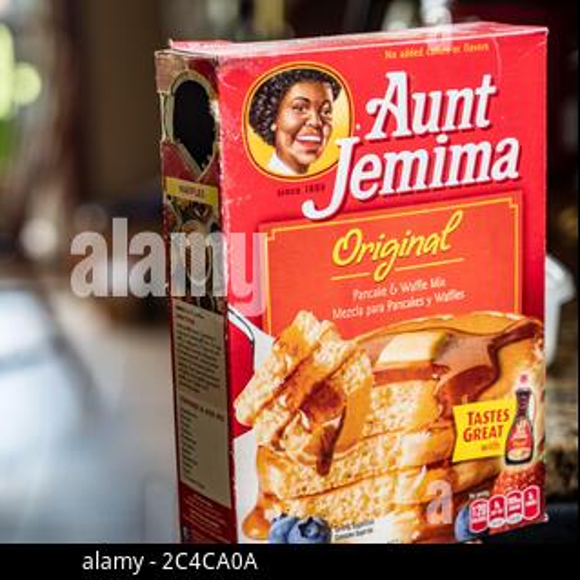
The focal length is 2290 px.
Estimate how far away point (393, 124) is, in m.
1.04
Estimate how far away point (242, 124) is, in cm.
100.3
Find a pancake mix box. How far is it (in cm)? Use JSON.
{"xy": [357, 284], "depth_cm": 104.6}
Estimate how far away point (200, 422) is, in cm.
105.3
